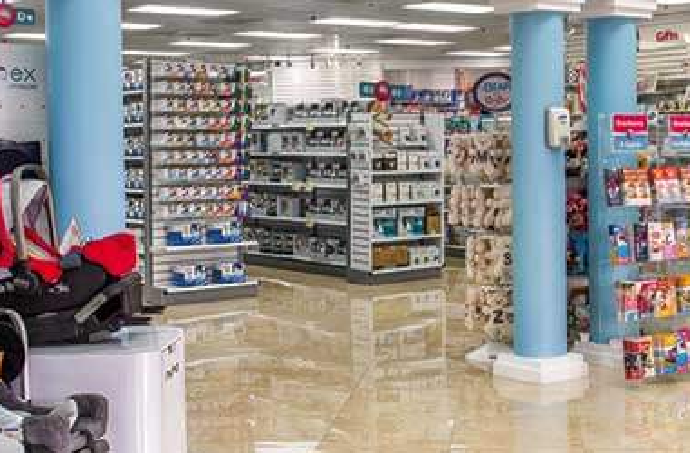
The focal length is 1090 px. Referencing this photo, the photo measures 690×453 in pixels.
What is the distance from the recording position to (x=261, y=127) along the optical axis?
14.2m

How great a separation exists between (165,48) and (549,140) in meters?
12.8

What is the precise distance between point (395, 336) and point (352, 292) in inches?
103

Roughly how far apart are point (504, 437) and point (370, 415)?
2.93 feet

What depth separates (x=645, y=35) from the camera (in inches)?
429

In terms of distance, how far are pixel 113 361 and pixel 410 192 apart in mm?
8744

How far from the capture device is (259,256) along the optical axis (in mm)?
14143

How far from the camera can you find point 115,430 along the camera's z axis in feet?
14.2

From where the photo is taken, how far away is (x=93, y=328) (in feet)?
14.6

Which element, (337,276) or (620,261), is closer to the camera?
(620,261)

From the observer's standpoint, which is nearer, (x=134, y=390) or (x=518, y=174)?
(x=134, y=390)

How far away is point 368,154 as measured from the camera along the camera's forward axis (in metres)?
12.5

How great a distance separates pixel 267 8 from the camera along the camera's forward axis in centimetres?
1344

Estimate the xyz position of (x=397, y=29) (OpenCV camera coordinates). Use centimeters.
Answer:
(81, -302, 1663)

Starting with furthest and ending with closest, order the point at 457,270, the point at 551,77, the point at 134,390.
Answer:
1. the point at 457,270
2. the point at 551,77
3. the point at 134,390

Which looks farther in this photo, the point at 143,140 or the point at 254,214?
the point at 254,214

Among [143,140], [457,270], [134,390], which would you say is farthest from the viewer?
[457,270]

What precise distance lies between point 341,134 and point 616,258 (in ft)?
20.4

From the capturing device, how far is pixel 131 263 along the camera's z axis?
4.38 m

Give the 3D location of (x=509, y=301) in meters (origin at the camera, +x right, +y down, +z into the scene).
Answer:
(1.15, 0.52, 7.68)

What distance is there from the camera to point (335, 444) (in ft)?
19.3

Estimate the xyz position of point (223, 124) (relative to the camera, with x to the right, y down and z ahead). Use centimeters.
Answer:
(-128, -108, 1145)

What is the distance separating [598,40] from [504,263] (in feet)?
5.56
